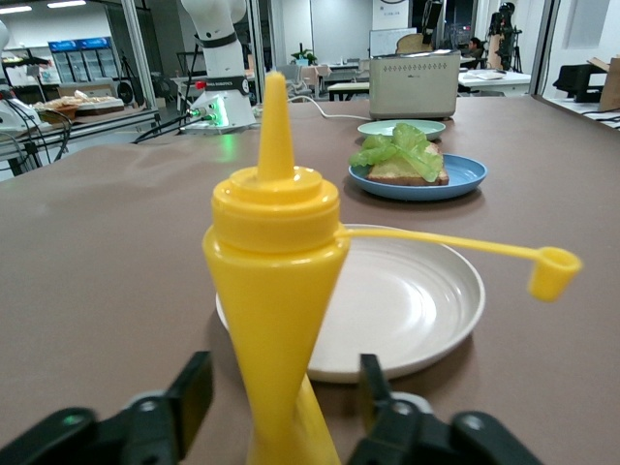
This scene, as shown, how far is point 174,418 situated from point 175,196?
499mm

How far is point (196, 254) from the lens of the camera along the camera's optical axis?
39.4 cm

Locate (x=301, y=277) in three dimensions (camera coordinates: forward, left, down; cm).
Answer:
(9.6, 0.3, 1.1)

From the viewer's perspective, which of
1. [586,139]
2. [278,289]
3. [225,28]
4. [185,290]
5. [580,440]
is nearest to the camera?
[278,289]

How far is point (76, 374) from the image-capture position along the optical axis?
0.246 metres

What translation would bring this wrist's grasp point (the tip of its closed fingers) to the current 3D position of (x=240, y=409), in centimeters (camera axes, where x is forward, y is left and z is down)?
(5.0, 3.0, 4.1)

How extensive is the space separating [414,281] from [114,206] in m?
0.450

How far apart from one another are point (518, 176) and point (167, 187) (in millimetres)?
560

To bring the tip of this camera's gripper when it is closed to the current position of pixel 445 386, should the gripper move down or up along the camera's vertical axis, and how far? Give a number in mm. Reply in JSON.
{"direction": "down", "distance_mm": 30}

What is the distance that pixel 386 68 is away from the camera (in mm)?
1043

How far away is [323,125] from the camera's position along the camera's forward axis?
109.2 cm

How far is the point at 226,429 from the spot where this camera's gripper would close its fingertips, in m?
0.070

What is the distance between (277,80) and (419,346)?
20.0 cm

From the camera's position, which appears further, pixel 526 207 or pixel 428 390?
pixel 526 207

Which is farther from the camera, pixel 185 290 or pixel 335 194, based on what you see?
pixel 185 290

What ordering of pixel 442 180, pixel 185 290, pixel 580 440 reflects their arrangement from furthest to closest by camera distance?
pixel 442 180 > pixel 185 290 > pixel 580 440

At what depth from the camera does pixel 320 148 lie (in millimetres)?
815

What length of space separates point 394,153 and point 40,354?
47.9 centimetres

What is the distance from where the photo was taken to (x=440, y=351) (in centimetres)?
20.9

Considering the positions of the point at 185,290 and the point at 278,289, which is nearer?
the point at 278,289

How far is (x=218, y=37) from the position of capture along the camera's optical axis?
1024 millimetres

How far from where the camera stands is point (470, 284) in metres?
0.282

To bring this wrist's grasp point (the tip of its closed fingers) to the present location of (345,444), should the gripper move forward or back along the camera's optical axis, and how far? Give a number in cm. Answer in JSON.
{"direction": "forward", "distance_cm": 2.6}

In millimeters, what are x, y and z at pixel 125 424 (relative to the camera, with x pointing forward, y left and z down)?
(105, 53, 54)

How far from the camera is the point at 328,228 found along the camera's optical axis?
0.101 m

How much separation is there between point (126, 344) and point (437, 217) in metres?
0.349

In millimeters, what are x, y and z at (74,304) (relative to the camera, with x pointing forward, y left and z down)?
(321, 206, 61)
